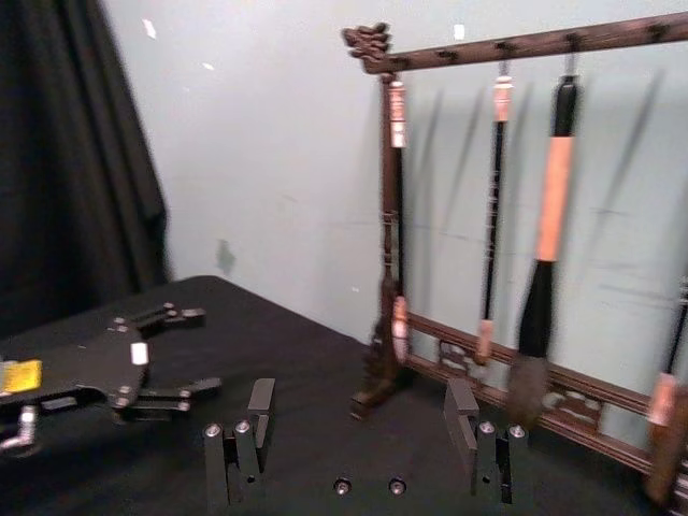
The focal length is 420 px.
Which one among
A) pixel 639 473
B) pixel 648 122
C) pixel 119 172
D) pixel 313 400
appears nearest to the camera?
pixel 648 122

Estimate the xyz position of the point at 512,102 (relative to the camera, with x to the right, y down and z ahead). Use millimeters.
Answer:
(138, -126, 341)

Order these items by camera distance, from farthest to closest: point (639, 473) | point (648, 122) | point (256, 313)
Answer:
point (256, 313) → point (639, 473) → point (648, 122)

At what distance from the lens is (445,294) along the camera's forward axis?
1.477 ft

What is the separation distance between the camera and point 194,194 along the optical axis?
31.46 inches

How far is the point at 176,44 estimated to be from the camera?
685 millimetres

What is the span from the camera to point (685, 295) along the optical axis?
0.24 meters

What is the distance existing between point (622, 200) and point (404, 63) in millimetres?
192

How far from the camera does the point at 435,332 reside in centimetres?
39.0

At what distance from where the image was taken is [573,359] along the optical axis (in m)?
0.37

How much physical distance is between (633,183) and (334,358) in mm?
368

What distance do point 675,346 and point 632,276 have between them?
7.7 cm

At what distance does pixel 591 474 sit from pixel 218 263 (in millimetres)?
668

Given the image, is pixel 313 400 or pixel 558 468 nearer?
pixel 558 468

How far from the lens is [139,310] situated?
0.71 m

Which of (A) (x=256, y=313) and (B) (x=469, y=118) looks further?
(A) (x=256, y=313)

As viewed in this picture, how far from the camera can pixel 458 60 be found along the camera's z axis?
301 mm

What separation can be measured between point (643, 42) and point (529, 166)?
0.414 ft

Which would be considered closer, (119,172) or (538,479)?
(538,479)

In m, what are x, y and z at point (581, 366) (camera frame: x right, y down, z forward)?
(0.208, 0.094, 0.366)

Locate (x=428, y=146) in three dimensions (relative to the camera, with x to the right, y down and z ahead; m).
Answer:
(0.084, -0.108, 0.410)

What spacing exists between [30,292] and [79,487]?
56.9cm

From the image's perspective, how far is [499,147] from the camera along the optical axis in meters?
0.29
